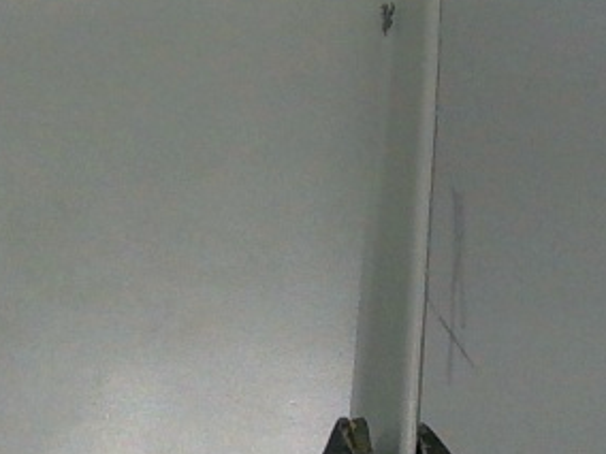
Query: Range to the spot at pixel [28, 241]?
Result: About 130 mm from the camera.
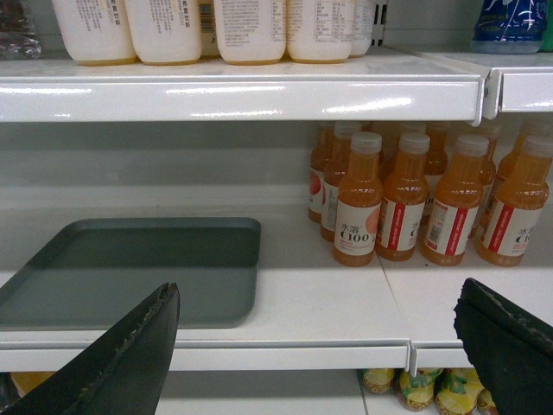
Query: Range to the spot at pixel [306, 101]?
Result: About 253 mm from the camera.
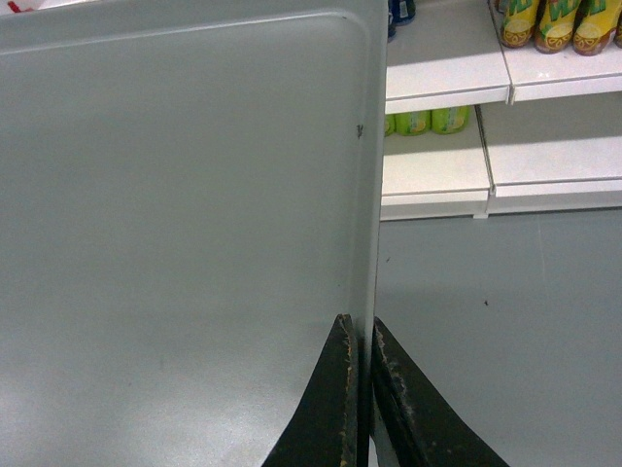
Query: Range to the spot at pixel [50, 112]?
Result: About 186 mm from the camera.
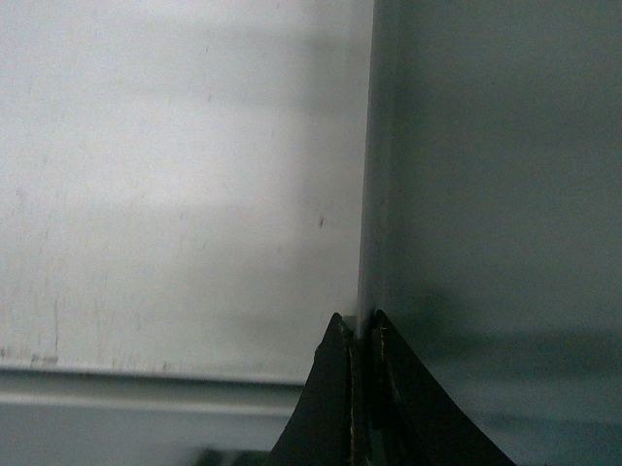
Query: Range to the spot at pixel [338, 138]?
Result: About 105 mm from the camera.
